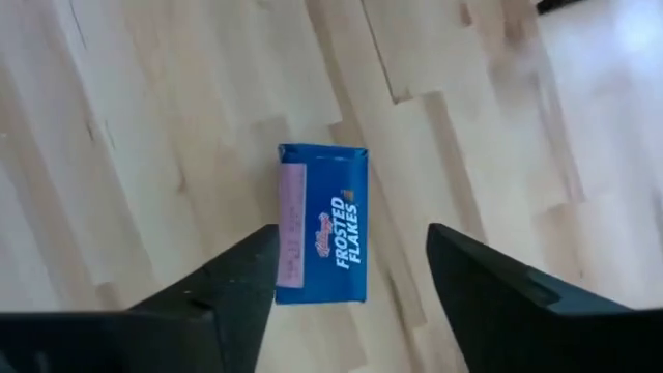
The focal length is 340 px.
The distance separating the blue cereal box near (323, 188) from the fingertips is 1.7 inches.
